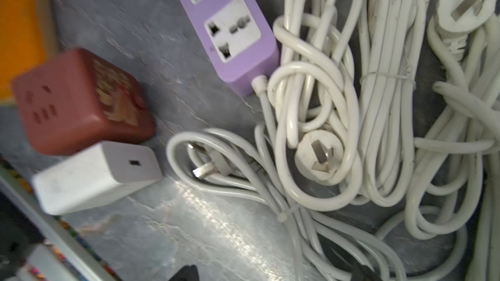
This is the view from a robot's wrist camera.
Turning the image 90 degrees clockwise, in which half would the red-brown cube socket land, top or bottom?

top

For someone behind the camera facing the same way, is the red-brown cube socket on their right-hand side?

no

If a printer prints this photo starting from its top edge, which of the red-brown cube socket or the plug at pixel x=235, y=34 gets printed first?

the plug

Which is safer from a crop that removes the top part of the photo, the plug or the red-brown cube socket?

the red-brown cube socket

